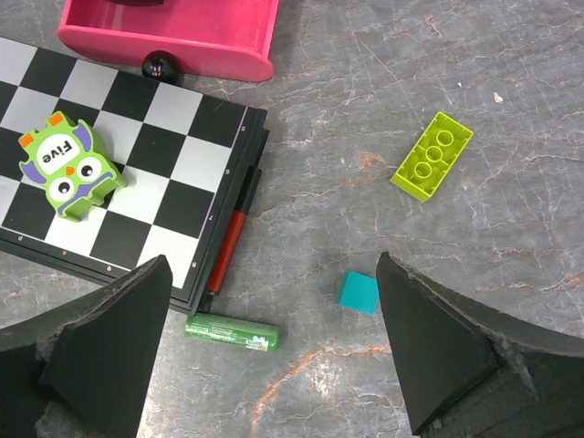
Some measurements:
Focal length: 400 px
When the lime brick at (x=432, y=155) and the red pencil at (x=228, y=248) are compared by distance to the fingertips, the closer is the red pencil.
Relative to the gripper, the green owl block at (x=70, y=167) is on the left.
The teal block at (x=359, y=292) lies roughly 5.8 in from the fingertips.
Centering the tool tip on the small green tube at (x=233, y=331) calls for a sideways translation of 1.2 in to the left.
To be level with the green owl block at (x=70, y=167), the gripper must still advance 4.6 in.
Moving straight along its axis, the tool tip reaches the level of the small green tube at (x=233, y=331) after 1.4 in.
